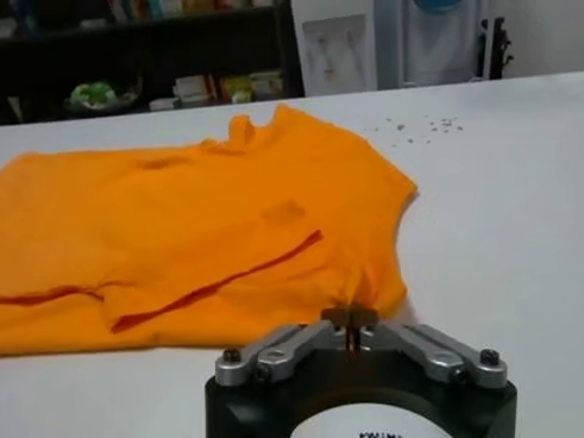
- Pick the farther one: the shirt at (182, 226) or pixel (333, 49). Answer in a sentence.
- Of the shirt at (182, 226) and pixel (333, 49), the more distant from the viewpoint is pixel (333, 49).
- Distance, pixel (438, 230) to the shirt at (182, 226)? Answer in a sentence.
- From pixel (438, 230) to the shirt at (182, 226) it is 22.3 cm.
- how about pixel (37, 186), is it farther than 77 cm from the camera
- no
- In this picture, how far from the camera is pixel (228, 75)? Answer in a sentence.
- Pixel (228, 75) sits 197.5 cm from the camera.
